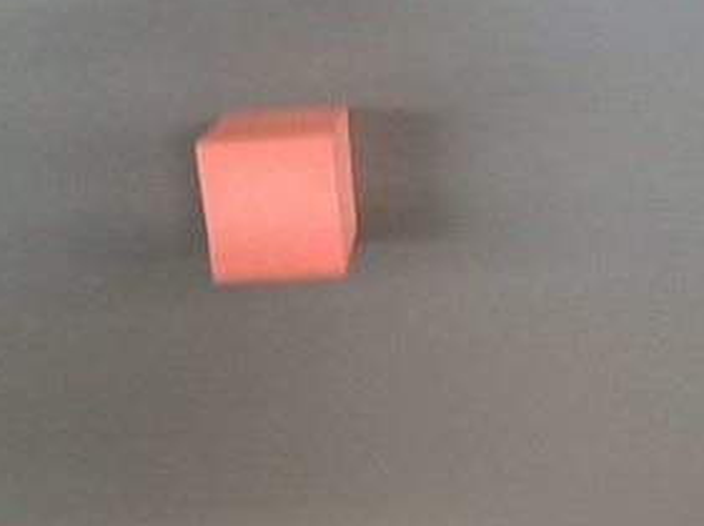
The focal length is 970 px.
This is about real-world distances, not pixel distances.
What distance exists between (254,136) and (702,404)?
27.2cm

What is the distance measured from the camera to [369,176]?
1.565ft

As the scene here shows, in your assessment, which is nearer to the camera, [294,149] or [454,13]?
[294,149]

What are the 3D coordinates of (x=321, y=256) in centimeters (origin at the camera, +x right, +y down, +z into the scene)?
(-1.2, -0.3, 42.8)

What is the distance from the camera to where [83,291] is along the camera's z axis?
51.9 cm

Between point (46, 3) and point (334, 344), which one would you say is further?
point (334, 344)

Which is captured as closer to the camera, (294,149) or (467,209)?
(294,149)

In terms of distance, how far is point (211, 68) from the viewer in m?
0.467

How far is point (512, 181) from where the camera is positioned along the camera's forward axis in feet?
1.540

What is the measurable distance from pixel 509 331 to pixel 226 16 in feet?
0.687

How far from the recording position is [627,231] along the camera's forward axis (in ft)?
1.546

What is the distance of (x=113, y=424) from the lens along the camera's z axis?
546 mm

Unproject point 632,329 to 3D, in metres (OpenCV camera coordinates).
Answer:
(0.145, 0.034, 0.489)

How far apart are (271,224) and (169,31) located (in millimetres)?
112

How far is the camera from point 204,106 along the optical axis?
0.474 meters

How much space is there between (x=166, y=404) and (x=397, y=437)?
126 millimetres

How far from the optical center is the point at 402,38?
0.451 meters

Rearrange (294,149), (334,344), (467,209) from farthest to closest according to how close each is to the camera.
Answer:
(334,344), (467,209), (294,149)

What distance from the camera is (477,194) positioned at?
47.4 centimetres

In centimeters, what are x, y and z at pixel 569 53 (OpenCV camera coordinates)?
(10.2, -9.8, 44.4)

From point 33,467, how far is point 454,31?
33.7 centimetres

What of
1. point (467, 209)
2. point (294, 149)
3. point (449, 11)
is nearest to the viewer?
point (294, 149)

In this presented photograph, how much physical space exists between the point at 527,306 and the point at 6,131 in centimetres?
27.3
